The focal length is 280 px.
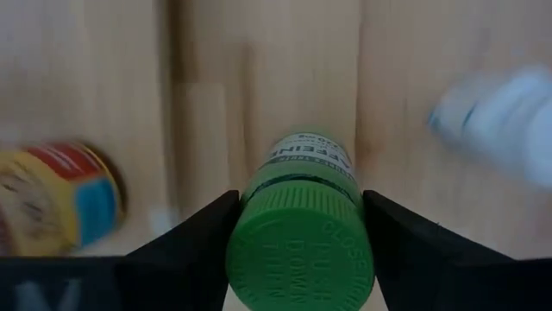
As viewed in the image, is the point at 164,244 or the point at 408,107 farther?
the point at 408,107

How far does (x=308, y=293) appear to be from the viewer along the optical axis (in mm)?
82

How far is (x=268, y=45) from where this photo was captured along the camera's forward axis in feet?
0.643

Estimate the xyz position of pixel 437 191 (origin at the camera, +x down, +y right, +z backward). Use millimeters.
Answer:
(23, 112, -195)

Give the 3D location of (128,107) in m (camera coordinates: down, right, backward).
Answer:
(-0.032, -0.095, -0.176)

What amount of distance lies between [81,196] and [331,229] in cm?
14.4

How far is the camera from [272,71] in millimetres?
199

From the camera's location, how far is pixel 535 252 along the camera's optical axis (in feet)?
0.634

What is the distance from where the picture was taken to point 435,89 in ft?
0.599

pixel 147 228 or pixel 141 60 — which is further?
pixel 147 228

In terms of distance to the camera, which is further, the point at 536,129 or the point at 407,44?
the point at 407,44

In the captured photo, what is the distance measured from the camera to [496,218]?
191mm

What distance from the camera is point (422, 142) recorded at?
7.48 inches

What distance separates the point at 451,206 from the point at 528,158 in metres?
0.099

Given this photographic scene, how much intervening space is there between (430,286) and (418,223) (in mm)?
18

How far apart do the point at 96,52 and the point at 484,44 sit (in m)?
0.243

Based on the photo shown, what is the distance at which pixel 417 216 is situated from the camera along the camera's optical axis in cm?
8.3
